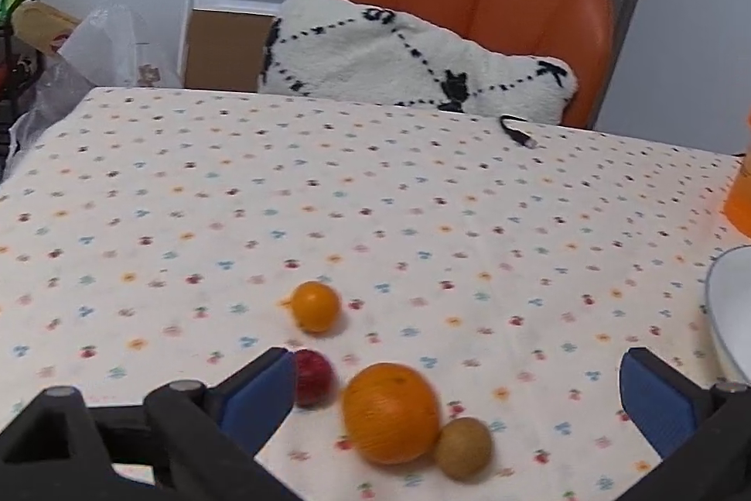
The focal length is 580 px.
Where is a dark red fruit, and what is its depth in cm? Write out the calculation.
Location: (313, 374)
Opposite edges: (314, 350), (315, 405)
Span in pixels = sqrt((315 - 314)^2 + (405 - 350)^2) = 55 px
Real span: about 2.4 cm
Depth = focal length * real span / span in pixels = 580 * 2.4 / 55 = 25.3 cm
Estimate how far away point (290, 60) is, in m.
0.818
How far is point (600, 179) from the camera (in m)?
0.495
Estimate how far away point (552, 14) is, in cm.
90.0
